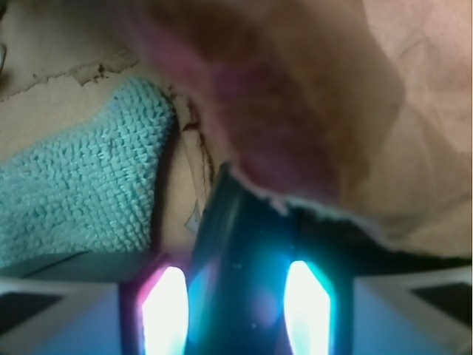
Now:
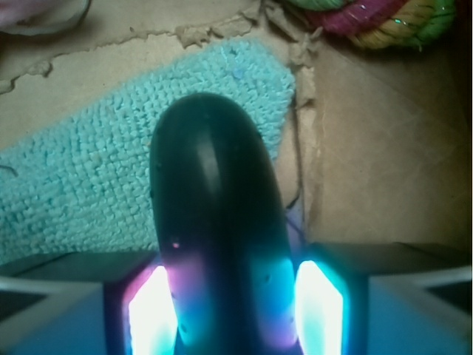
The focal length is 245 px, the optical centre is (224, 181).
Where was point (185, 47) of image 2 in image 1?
[82, 85]
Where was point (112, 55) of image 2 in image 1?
[21, 101]
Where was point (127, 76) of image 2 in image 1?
[35, 119]
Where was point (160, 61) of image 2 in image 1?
[61, 102]
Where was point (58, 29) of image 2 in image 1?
out of view
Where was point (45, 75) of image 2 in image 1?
out of view
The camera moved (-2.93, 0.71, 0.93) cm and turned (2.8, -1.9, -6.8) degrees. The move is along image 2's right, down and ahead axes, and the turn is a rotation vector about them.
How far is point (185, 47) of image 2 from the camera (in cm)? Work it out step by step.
Same point in image 1: (82, 85)
Lens distortion: too large to triangulate
Estimated depth ~ 7.2 cm
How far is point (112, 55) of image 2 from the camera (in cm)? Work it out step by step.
Same point in image 1: (21, 101)
Lens distortion: too large to triangulate
Estimated depth ~ 7.1 cm
